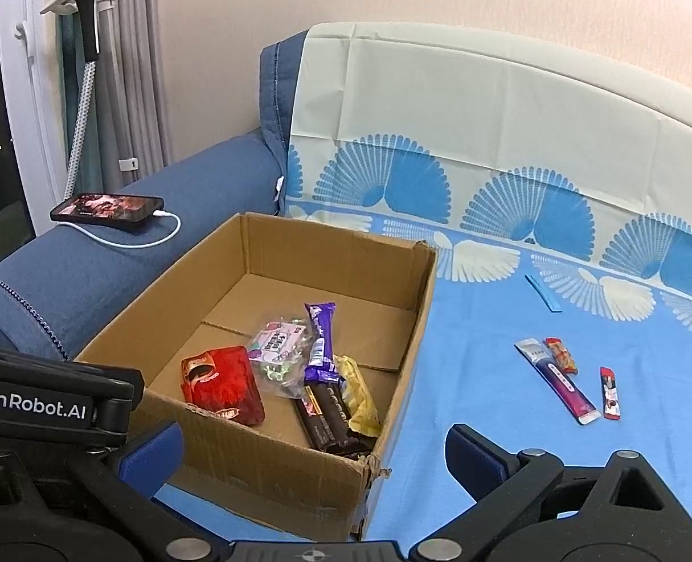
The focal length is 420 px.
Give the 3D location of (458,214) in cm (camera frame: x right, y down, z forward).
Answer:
(21.7, -13.1, 80.4)

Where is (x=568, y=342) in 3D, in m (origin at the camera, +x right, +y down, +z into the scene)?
(0.336, 0.084, 0.575)

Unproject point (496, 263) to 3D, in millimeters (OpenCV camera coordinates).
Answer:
(277, -36, 753)

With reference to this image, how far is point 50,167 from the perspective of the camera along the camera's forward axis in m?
0.983

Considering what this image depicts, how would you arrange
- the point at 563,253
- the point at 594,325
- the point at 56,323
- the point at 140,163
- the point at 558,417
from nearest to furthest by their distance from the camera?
the point at 56,323 < the point at 558,417 < the point at 594,325 < the point at 563,253 < the point at 140,163

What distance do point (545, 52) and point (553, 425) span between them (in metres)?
0.649

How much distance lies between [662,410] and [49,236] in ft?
2.794

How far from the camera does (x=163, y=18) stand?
96.2 centimetres

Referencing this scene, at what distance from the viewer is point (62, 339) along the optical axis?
36.3 cm

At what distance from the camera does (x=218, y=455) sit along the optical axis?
305mm

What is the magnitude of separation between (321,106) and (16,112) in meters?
0.851

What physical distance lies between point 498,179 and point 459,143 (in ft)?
0.320

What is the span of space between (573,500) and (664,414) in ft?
1.813

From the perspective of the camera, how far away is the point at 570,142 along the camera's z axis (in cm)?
69.4

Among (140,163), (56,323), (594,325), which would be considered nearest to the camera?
(56,323)

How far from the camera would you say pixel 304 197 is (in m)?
0.854

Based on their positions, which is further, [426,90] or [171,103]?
[171,103]

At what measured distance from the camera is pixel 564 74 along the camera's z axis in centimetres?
65.6

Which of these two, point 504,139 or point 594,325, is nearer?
point 594,325

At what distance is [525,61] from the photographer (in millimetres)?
669

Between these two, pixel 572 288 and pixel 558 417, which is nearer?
pixel 558 417

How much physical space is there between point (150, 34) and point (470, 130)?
879 mm

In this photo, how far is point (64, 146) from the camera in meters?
0.971
